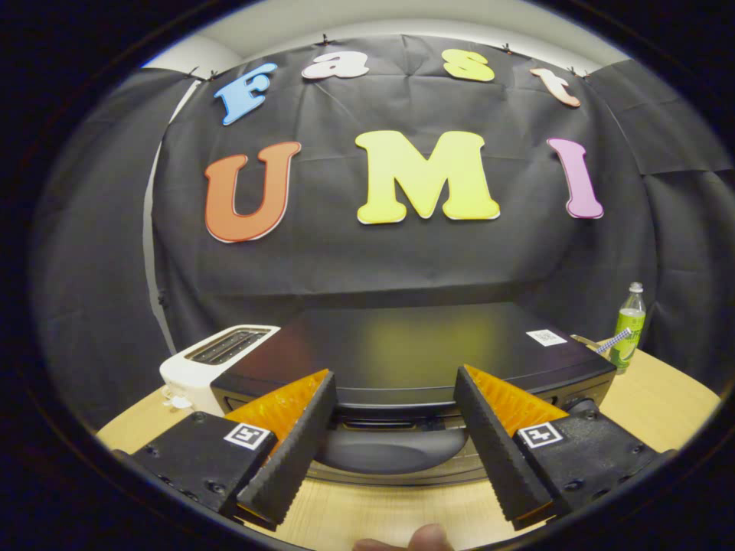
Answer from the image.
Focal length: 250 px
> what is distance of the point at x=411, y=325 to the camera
Around 0.277 metres.
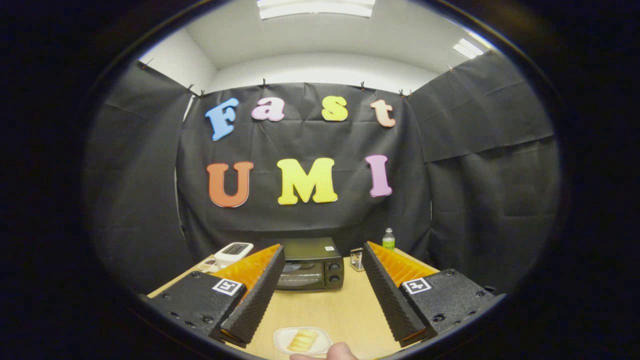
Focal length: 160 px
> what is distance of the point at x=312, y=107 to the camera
Around 1.040 metres.
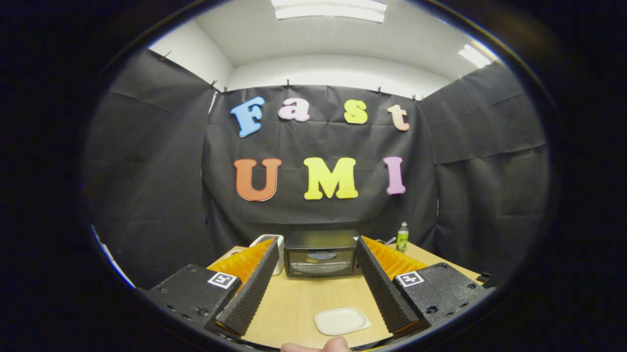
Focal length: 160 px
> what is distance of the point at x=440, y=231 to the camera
Around 0.896 metres.
